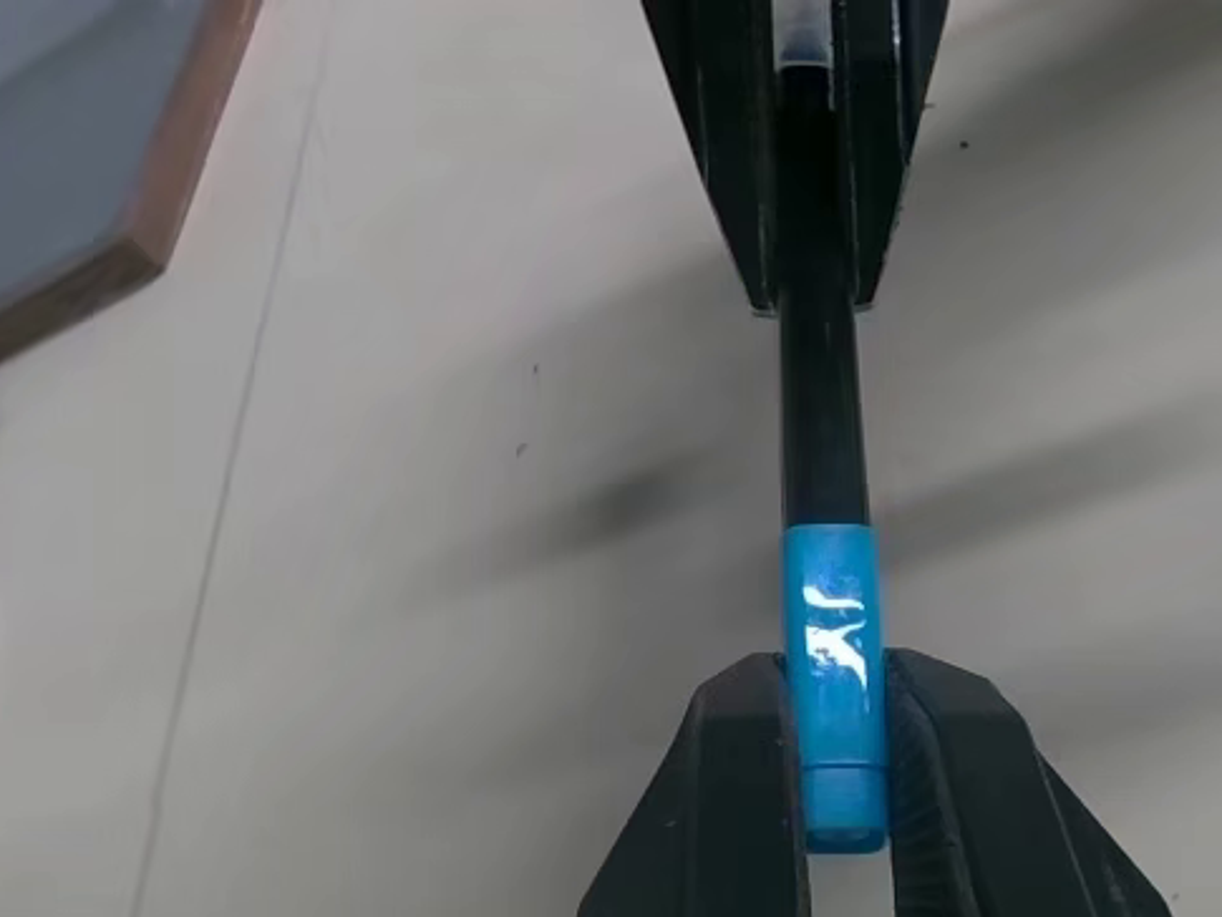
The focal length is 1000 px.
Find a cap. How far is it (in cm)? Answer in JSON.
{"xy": [837, 666], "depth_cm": 9.5}
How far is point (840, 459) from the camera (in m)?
0.10
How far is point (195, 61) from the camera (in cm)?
48.1
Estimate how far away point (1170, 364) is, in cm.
17.3
